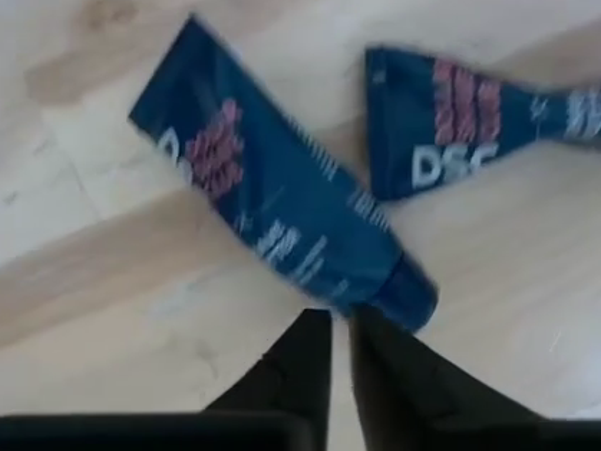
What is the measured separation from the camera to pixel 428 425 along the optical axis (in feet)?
0.19

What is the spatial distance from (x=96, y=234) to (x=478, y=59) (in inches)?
5.30

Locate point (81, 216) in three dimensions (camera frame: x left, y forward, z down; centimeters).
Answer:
(7.1, 15.0, -0.3)

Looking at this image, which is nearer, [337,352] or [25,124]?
[25,124]

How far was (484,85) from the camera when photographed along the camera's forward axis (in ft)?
0.42

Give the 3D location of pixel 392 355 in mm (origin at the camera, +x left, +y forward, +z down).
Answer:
(-15, 76, 21)

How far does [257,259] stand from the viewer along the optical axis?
6.25 inches

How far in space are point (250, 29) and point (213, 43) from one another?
15 mm

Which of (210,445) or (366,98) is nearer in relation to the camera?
(210,445)

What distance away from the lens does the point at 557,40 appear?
5.76 inches

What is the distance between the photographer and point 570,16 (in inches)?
5.69

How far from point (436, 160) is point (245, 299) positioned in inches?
3.10

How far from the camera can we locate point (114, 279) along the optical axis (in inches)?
6.18

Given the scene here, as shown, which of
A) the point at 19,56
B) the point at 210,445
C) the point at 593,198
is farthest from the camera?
the point at 593,198

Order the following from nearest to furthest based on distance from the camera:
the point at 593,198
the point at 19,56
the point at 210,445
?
the point at 210,445
the point at 19,56
the point at 593,198

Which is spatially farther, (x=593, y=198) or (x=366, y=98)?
(x=593, y=198)

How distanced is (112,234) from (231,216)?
0.04m

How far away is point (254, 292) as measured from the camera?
0.532 ft

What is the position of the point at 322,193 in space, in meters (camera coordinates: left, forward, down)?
(-0.006, 0.137, -0.009)

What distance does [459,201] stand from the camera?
0.16 metres

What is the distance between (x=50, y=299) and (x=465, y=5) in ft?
0.54

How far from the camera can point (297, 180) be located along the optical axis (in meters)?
0.14

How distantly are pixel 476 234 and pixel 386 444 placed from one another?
0.342 ft
